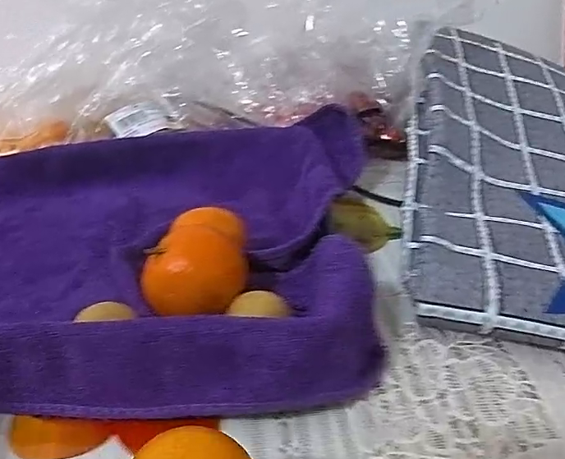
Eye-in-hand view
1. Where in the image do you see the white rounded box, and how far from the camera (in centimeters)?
not in the image
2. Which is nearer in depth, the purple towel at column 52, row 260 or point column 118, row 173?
purple towel at column 52, row 260
